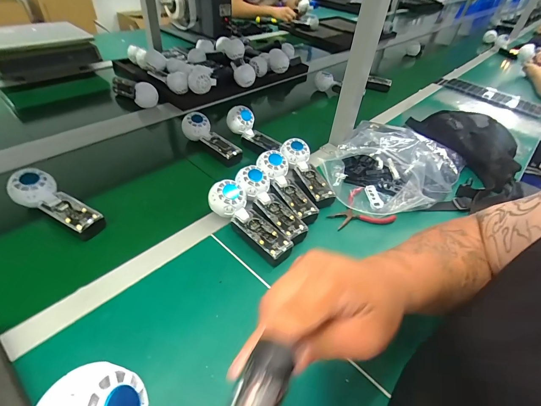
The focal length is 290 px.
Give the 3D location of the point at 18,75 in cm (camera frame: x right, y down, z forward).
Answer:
(-73.3, -37.2, 85.3)

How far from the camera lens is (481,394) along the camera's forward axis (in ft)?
0.679

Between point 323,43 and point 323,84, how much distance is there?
0.707m

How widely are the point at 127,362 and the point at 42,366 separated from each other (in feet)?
0.294

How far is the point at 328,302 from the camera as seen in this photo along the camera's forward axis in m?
0.191

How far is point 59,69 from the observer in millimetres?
893

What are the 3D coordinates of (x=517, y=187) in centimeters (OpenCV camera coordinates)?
(52.2, -3.4, 62.0)

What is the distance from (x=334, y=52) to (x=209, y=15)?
59.3cm

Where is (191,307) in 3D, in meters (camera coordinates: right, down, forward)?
(-0.107, 0.140, 0.396)

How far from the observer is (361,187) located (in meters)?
0.612

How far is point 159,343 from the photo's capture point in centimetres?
36.4

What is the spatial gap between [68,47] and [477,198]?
1157 millimetres

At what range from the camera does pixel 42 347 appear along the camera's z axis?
1.142ft

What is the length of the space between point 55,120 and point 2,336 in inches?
31.52

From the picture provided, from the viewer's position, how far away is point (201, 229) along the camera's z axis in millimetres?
492

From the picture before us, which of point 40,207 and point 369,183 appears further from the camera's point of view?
point 369,183

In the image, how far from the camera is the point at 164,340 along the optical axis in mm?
367

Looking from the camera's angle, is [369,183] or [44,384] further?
[369,183]

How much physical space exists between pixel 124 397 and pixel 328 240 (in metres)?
0.375

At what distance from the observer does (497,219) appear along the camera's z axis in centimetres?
32.6

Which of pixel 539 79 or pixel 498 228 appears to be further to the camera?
pixel 539 79

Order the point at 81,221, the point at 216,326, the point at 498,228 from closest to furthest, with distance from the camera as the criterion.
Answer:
the point at 498,228 < the point at 216,326 < the point at 81,221

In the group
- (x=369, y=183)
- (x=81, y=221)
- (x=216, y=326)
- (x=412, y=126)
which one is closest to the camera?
(x=216, y=326)
